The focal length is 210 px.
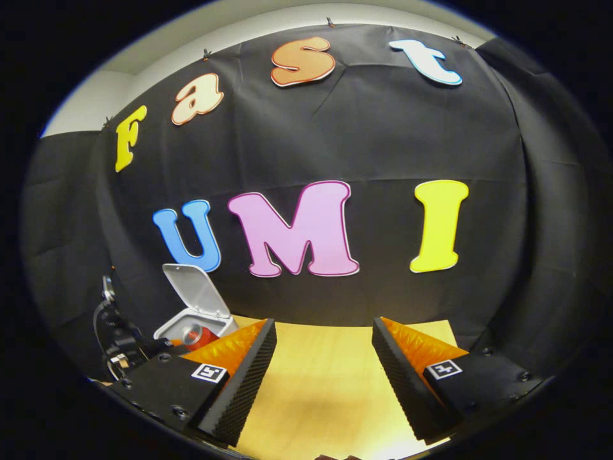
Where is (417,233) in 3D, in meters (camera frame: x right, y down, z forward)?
(0.304, 0.010, 0.509)

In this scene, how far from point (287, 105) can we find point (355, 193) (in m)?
0.337

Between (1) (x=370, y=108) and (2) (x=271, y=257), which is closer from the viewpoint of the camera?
(1) (x=370, y=108)

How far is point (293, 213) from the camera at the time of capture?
22.55 inches

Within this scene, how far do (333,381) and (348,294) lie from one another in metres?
0.334

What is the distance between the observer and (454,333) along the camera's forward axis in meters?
0.588

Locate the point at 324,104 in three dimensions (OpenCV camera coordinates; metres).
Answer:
(0.043, -0.378, 0.452)

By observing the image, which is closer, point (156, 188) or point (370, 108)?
point (370, 108)

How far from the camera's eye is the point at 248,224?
2.025 ft

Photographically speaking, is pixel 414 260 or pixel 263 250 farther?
pixel 263 250

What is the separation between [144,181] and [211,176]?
1.405 feet

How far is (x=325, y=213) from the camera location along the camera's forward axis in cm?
54.7

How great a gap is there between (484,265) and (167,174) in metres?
1.190

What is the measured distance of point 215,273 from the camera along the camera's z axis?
749mm

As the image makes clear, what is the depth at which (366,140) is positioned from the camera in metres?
0.461

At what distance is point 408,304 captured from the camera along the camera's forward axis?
597 mm

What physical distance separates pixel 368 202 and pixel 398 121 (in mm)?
263

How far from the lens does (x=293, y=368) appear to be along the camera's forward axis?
54.3 cm

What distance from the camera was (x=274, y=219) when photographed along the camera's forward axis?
0.588 metres

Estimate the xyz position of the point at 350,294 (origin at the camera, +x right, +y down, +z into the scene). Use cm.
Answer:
(14.2, 24.0, 63.3)

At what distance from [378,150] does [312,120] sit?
19.4cm

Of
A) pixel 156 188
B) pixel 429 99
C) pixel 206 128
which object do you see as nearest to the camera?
pixel 429 99

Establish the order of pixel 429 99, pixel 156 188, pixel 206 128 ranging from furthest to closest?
pixel 156 188, pixel 206 128, pixel 429 99
